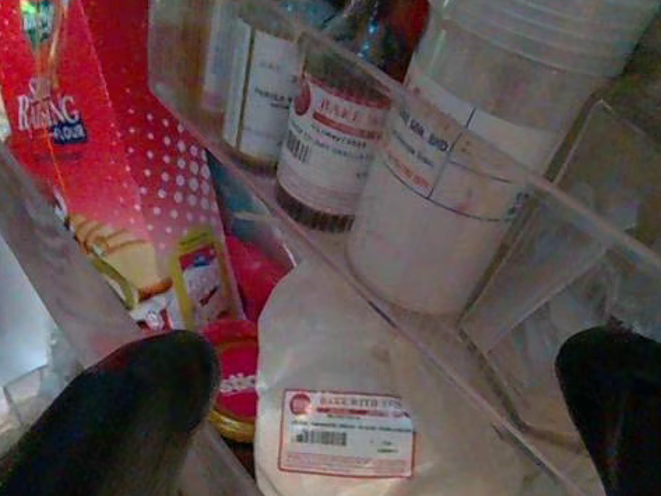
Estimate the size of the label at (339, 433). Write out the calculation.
Actual size ≈ 5.4 cm
Edges: (281, 430), (412, 438)
Apparent size = √((412 - 281)² + (438 - 430)²) = 131 px
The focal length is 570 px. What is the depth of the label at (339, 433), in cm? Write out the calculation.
Distance from the camera = focal length · actual size / apparent size = 570 · 5.4 / 131 = 23.5 cm
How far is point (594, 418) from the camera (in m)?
0.09
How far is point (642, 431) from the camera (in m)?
0.08
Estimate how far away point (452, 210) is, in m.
0.15
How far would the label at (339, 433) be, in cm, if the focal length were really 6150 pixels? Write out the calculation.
Distance from the camera = focal length · actual size / apparent size = 6150 · 5.4 / 131 = 253.5 cm
